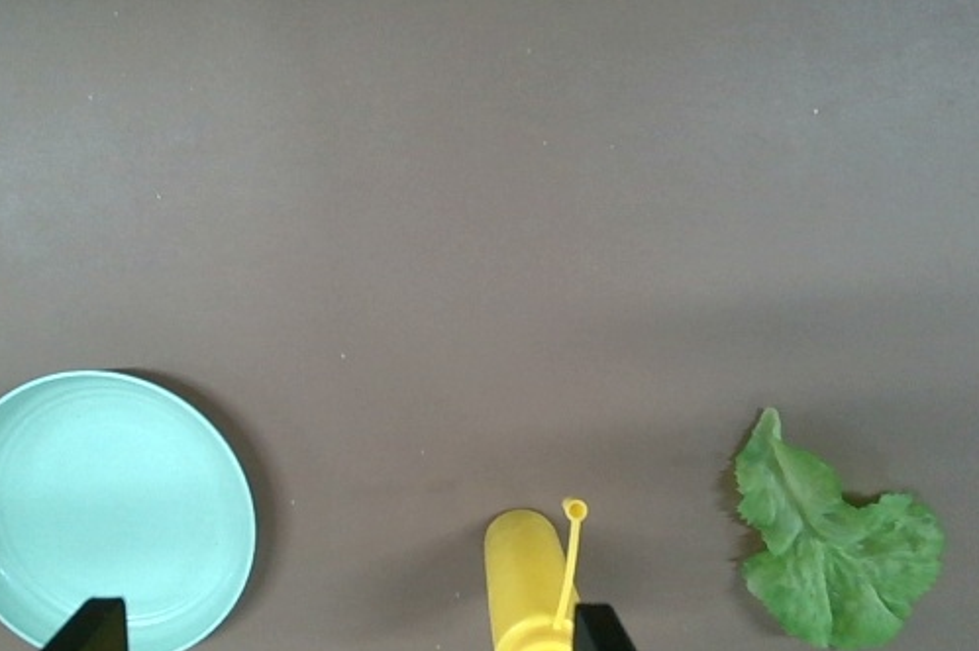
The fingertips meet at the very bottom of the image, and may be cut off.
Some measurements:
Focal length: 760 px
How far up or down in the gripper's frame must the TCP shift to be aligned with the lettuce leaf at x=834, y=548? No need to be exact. Down: 0.10 metres
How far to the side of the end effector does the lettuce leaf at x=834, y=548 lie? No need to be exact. Right: 0.28 metres
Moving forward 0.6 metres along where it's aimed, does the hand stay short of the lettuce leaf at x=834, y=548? No
